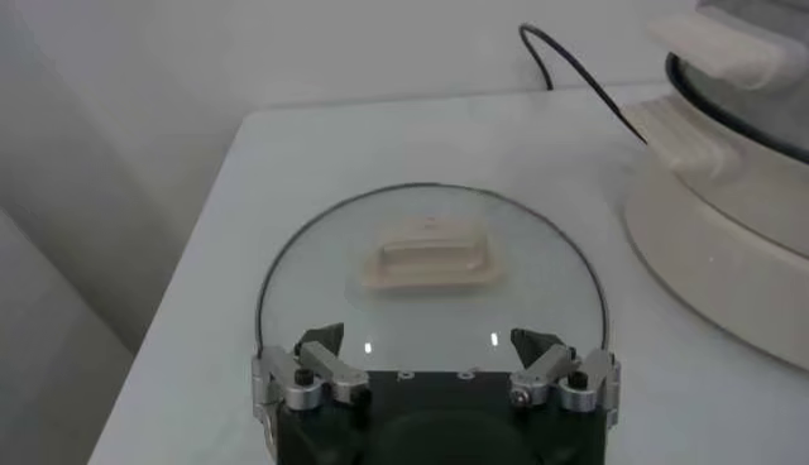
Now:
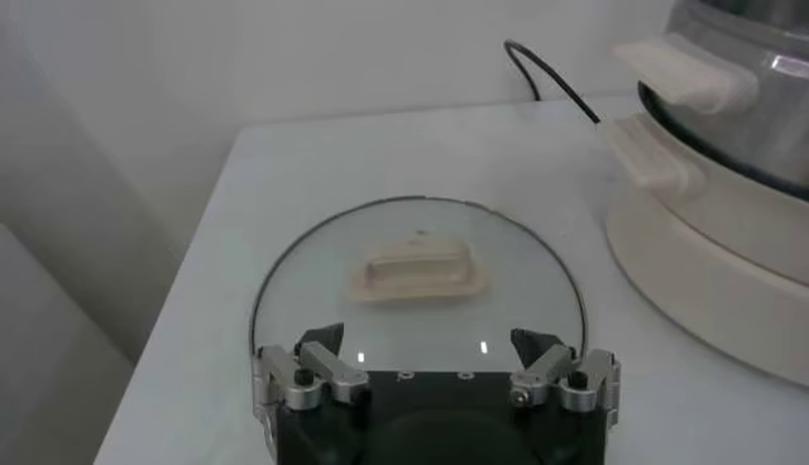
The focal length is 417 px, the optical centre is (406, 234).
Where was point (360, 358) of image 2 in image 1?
[367, 348]
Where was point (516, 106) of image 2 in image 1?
[529, 95]
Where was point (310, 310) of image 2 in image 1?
[318, 297]
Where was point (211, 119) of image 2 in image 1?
[216, 104]
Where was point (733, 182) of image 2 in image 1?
[773, 163]
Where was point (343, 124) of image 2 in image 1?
[351, 111]
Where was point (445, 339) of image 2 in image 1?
[460, 328]
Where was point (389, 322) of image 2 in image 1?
[401, 311]
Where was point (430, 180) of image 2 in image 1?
[441, 167]
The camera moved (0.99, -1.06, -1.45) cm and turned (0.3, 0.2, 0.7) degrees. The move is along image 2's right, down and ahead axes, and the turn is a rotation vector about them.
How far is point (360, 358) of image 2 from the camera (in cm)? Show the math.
Match in image 1: (367, 348)
Lens distortion: small
Corrected for the turn = (367, 348) rotated by (-0.3, -0.2, -0.7) degrees = (367, 351)
Disparity in x = 367 - 360 = 7 px, too small to triangulate
Estimated depth ≈ 32.5 cm
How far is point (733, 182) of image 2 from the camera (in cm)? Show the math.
Match in image 1: (773, 163)
Lens distortion: small
Corrected for the turn = (773, 163) rotated by (-0.3, -0.2, -0.7) degrees = (769, 161)
Disparity in x = 769 - 733 = 36 px
Pixels from centre = 769 - 406 = 363 px
Depth = (focal length × move right - pixels from centre × move ahead) / disparity = (417 × 0.99 - 363 × (-1.45)) / 36 = (412.83 - (-526.35)) / 36 = 939.18 / 36 = 26.1 cm
